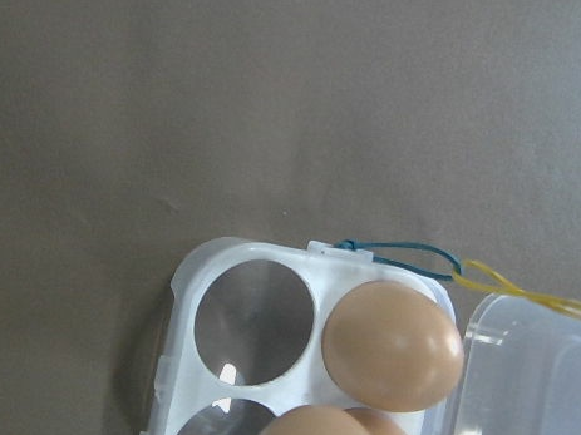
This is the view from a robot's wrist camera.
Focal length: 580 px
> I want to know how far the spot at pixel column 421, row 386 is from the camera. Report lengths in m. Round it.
The spot at pixel column 421, row 386 sits about 0.19 metres away.
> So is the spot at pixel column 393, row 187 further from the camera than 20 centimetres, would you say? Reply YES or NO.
YES
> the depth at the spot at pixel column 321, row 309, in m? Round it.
It's roughly 0.20 metres from the lens.
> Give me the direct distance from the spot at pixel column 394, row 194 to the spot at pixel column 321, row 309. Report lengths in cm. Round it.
About 7 centimetres apart.
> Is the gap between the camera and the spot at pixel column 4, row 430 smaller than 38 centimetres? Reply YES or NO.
YES
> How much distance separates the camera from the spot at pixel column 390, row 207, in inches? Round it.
The depth is 10 inches.
